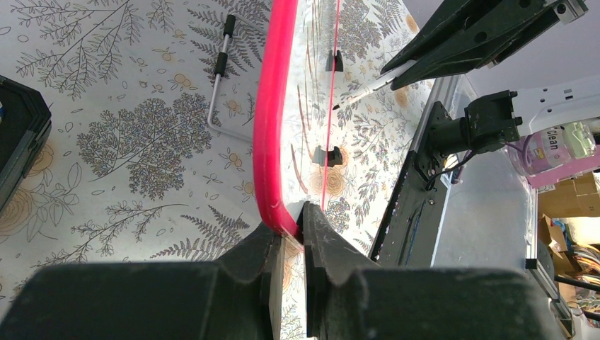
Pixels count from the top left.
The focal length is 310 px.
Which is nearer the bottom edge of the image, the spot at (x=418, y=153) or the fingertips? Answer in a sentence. The fingertips are closer to the bottom edge than the spot at (x=418, y=153).
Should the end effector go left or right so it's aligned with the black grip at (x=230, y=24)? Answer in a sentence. To grasp the black grip at (x=230, y=24), the jaws have to slide left.
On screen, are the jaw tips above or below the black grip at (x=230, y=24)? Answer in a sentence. In the picture, the jaw tips are below the black grip at (x=230, y=24).
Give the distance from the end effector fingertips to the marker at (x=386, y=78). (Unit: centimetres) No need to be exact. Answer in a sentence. The straight-line distance between the gripper tips and the marker at (x=386, y=78) is 17 centimetres.
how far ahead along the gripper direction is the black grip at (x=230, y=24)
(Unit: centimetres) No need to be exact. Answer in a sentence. Ignoring sideways offset, the black grip at (x=230, y=24) is ahead of the fingertips along the gripper's pointing direction by 28 centimetres.
